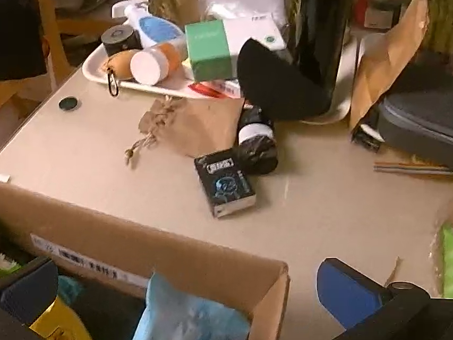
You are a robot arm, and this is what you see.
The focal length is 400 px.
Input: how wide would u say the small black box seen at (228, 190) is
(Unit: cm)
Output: About 4.8 centimeters.
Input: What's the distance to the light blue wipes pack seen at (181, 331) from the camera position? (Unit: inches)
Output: Somewhere near 8.2 inches.
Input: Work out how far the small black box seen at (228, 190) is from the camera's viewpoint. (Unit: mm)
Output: The camera is 437 millimeters from the small black box seen at (228, 190).
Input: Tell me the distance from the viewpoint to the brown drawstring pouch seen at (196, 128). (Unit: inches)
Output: Roughly 20.9 inches from the viewpoint.
